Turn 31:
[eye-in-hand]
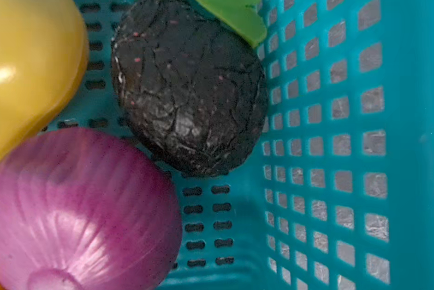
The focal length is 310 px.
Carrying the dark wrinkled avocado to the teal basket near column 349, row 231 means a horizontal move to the right in the frame.
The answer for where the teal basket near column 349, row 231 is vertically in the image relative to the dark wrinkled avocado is down.
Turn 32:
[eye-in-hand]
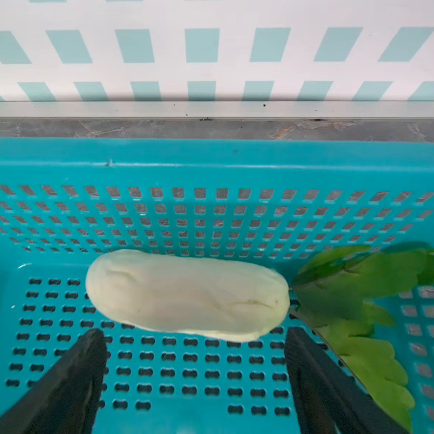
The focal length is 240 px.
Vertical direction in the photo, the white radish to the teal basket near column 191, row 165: up.
